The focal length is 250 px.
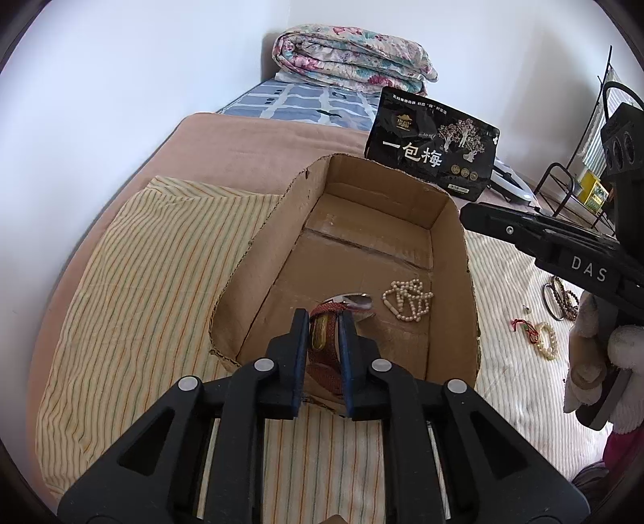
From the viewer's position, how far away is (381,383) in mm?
70

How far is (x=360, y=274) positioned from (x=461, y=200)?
29.4 cm

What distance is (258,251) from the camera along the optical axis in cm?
18.2

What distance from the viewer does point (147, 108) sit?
296mm

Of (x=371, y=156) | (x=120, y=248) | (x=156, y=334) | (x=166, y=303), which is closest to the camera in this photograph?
(x=156, y=334)

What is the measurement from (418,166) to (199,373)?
0.419m

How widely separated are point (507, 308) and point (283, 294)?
0.275 meters

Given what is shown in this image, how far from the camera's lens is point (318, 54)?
80.2 cm

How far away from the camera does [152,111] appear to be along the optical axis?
31.4 centimetres

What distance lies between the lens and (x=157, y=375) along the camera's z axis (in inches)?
5.87

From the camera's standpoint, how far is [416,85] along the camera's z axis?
0.894m

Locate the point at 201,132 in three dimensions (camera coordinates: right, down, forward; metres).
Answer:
(-0.241, -0.241, 0.408)

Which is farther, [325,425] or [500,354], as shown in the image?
[500,354]

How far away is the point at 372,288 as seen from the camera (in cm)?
23.5

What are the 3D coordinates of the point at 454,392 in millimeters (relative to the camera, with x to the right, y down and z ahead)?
(41, 43, 61)

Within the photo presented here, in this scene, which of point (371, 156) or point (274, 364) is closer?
point (274, 364)

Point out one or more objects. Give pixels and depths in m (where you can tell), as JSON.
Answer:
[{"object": "shallow cardboard box", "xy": [262, 274], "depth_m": 0.195}, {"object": "pearl bracelet", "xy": [547, 341]}, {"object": "watch", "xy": [322, 334], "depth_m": 0.119}, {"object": "red string", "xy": [525, 327]}, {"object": "folded floral quilt", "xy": [350, 56], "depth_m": 0.815}, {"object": "pearl necklace", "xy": [407, 301]}]

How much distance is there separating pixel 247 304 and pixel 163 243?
0.135 meters
